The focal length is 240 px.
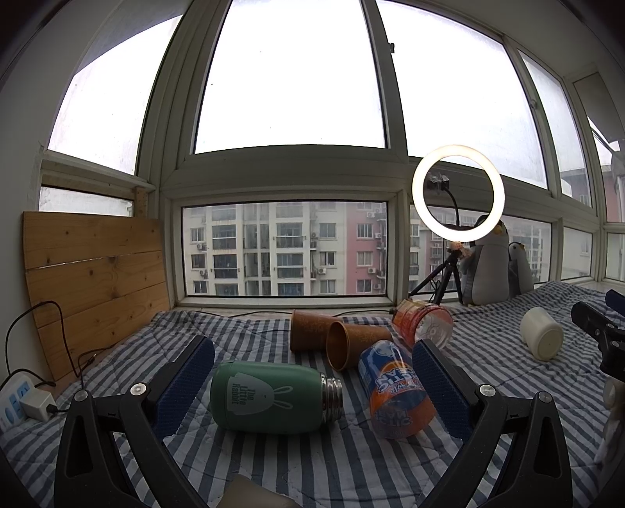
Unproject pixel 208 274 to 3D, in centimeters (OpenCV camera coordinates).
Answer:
(-33.5, 2.6, 71.1)

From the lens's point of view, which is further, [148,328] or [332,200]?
[332,200]

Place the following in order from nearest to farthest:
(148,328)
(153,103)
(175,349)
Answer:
(175,349), (148,328), (153,103)

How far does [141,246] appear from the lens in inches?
19.96

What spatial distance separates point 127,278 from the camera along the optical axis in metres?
0.442

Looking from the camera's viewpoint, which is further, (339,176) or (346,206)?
(346,206)

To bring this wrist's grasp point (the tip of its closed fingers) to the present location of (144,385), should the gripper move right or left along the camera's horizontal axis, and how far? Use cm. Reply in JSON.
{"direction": "left", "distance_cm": 6.2}

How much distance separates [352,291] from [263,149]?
49.9 centimetres

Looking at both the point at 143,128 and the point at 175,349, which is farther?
the point at 143,128

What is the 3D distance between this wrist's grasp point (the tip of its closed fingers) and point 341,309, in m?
0.543

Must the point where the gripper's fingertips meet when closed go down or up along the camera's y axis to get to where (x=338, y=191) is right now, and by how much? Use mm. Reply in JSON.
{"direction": "up", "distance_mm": 243}

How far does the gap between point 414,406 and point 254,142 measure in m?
0.714

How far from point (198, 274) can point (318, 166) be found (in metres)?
0.495

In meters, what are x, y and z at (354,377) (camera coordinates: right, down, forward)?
(0.058, 0.156, 0.309)

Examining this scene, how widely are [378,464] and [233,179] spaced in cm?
67.9

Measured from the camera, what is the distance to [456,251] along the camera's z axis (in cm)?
57.7

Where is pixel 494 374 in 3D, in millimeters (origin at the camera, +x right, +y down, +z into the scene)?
(274, 163, 260)

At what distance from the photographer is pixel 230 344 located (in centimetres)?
40.9

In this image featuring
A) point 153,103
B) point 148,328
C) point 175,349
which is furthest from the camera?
point 153,103

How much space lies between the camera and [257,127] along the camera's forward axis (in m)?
0.617

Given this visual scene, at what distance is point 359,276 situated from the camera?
0.731 metres

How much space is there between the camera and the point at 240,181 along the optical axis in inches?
24.10

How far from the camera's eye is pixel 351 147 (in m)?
0.608

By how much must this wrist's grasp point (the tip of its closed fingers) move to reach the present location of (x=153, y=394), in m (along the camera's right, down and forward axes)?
(-0.055, 0.009, -0.069)

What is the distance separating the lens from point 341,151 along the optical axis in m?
0.608

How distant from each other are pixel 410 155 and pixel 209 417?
0.810 m

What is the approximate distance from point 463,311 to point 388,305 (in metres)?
0.227
